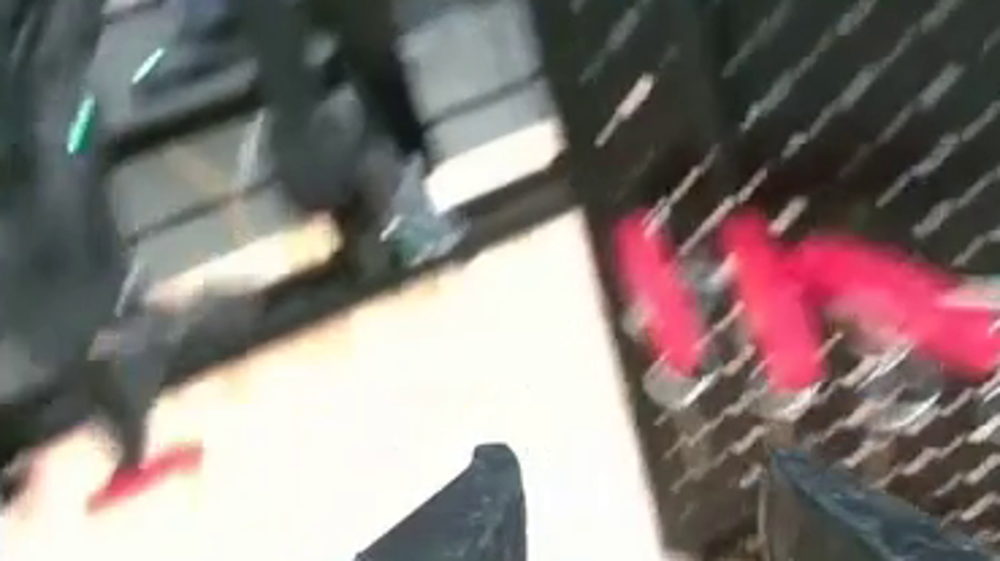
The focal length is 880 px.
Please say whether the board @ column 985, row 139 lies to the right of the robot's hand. Yes
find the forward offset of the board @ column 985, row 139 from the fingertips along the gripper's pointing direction The forward distance from the fingertips along the gripper's pointing direction to the board @ column 985, row 139 is 7.4 inches.
